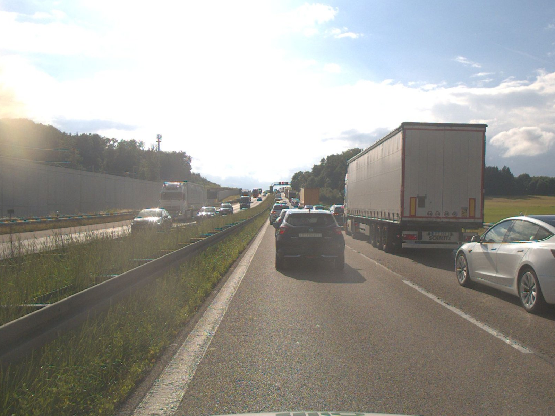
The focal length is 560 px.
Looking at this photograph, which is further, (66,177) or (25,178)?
(66,177)

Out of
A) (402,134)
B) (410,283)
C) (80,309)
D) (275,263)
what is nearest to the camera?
(80,309)

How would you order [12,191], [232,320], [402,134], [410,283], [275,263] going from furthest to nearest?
[12,191] > [402,134] > [275,263] > [410,283] > [232,320]

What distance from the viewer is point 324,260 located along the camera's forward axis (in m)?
14.2

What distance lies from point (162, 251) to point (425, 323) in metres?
5.13

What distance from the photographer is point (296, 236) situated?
13522 millimetres

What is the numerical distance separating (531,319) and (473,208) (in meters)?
9.67

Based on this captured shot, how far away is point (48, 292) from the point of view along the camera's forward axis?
5671mm

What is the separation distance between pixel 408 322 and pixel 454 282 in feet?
15.5

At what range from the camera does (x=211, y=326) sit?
7328 millimetres

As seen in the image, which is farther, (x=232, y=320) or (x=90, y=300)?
(x=232, y=320)

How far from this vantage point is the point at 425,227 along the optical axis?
2173 centimetres

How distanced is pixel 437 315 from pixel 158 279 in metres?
4.20

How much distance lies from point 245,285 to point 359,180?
1598 centimetres

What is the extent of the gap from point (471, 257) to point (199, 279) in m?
5.30

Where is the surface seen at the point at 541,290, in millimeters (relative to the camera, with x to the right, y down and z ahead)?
(3888, 1161, 8160)

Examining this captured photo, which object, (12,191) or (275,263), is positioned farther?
(12,191)

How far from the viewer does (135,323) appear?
19.3 feet

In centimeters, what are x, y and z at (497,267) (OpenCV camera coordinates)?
(387, 99, 976)

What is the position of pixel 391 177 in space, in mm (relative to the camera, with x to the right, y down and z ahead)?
(3853, -971, 18788)

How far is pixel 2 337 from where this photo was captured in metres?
3.62

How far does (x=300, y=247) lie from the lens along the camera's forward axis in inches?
536

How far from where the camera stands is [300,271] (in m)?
13.5
